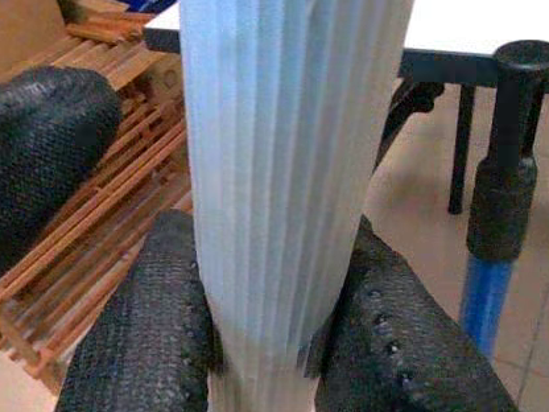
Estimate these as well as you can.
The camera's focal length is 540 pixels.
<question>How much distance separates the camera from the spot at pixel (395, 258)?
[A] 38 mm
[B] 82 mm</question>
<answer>[B] 82 mm</answer>
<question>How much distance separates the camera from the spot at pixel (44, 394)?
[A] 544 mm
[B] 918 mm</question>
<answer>[B] 918 mm</answer>
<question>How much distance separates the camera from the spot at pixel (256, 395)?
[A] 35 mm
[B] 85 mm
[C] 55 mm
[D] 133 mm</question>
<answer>[B] 85 mm</answer>
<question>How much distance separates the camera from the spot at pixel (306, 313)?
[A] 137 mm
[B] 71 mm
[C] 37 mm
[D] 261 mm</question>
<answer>[B] 71 mm</answer>
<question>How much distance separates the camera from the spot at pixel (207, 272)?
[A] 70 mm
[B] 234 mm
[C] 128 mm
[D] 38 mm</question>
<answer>[A] 70 mm</answer>
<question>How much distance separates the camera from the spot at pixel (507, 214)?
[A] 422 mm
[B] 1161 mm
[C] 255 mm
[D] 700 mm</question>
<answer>[C] 255 mm</answer>
